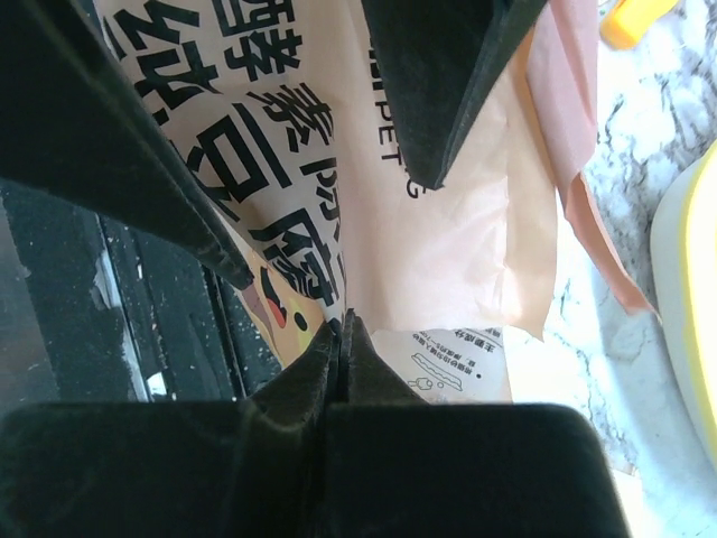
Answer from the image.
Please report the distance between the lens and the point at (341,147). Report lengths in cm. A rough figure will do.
approximately 14 centimeters
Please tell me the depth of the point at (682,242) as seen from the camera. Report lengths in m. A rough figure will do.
approximately 0.20 meters
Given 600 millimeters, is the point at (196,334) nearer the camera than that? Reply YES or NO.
YES
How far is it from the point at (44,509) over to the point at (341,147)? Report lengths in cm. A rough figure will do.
approximately 13 centimeters
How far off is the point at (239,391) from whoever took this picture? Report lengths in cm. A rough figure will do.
approximately 31 centimeters
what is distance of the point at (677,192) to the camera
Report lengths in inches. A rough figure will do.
approximately 9 inches
